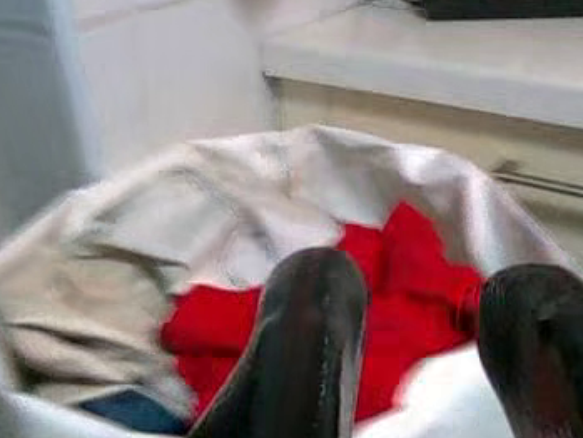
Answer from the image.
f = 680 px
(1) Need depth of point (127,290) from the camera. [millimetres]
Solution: 399 millimetres
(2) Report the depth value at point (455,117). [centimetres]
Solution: 59.0 centimetres
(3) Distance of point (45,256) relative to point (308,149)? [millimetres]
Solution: 233 millimetres
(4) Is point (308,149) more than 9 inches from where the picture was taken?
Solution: Yes
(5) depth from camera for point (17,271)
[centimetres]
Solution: 40.6 centimetres
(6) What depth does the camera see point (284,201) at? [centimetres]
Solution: 48.4 centimetres
